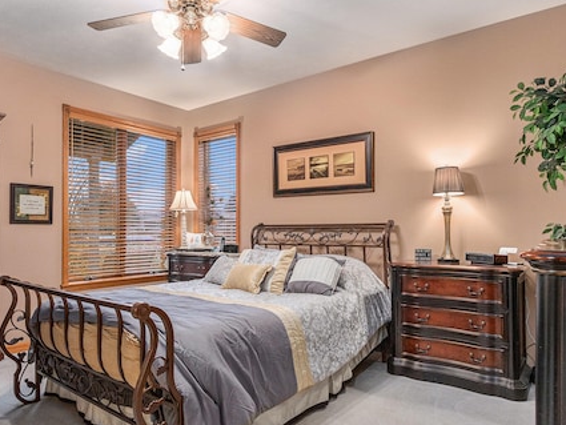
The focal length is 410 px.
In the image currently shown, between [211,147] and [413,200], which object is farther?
[211,147]

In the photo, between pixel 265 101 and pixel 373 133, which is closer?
pixel 373 133

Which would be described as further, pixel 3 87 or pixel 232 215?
pixel 232 215

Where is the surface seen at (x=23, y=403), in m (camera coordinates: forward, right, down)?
(2.78, -1.82, 1.33)

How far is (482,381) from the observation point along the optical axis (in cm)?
303

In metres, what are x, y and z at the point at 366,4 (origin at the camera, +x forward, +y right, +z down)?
(3.13, 0.63, -1.57)

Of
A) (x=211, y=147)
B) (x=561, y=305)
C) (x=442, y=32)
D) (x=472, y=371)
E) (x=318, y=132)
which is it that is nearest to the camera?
(x=561, y=305)

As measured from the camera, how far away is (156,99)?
5.32 m

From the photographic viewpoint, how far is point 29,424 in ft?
8.18

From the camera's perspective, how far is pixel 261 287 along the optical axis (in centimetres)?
347

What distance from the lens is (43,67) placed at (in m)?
4.22

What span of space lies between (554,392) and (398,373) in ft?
8.02

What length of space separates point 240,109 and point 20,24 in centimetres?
247

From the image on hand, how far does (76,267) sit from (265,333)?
313 cm

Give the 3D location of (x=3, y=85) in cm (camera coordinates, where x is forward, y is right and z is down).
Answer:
(395, -276, -124)

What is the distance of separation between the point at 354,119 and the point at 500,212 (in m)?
1.65

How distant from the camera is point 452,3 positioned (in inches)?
124

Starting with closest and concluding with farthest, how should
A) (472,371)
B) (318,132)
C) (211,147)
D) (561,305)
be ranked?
(561,305), (472,371), (318,132), (211,147)

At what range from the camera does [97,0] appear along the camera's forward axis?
2990mm

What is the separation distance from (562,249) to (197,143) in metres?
5.00

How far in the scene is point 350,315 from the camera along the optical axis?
10.3ft

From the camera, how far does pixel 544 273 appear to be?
1.14 m

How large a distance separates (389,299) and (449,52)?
227 centimetres
